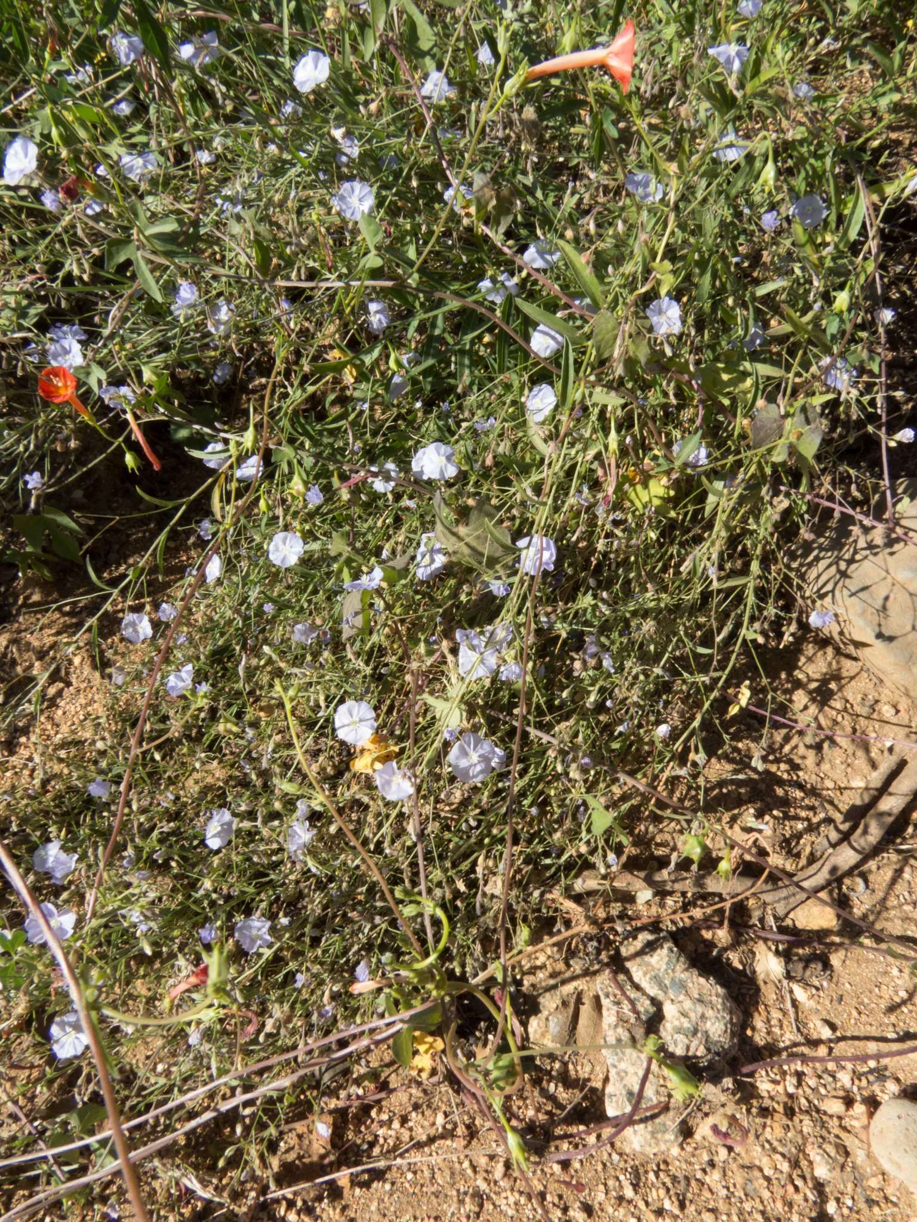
How far does the camera sit from the green leaf near <474, 538>?
A) 20.3 inches B) 7.3 inches C) 12.1 inches
A
Where along the depth axis is the gray rock near <679, 1030>, counting from the camera?
A) 32.1 inches B) 20.6 inches
B
Give me the range from the camera to the spot at pixel <609, 574>.
A) 40.3 inches B) 22.8 inches C) 12.9 inches D) 71.4 inches
B
